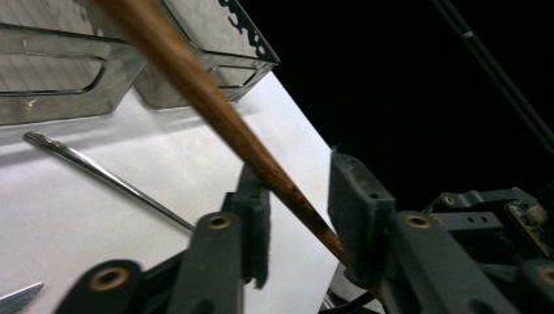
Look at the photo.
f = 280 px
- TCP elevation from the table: 128 millimeters
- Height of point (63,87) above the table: 36 millimeters
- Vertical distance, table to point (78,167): 0 millimeters
